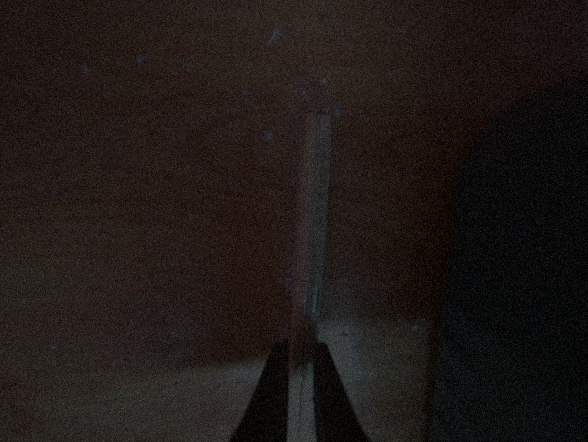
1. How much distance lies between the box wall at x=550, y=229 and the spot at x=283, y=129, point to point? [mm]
81mm
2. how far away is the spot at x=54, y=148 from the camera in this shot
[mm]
85mm
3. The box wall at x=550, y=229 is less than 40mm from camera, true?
No
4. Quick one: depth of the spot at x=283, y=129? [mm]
92mm
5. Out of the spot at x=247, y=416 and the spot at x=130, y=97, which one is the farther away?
The spot at x=130, y=97
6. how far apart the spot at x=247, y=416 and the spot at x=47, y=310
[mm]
87mm
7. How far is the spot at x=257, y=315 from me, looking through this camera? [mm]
102mm
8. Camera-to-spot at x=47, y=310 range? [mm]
93mm
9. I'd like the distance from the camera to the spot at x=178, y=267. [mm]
96mm
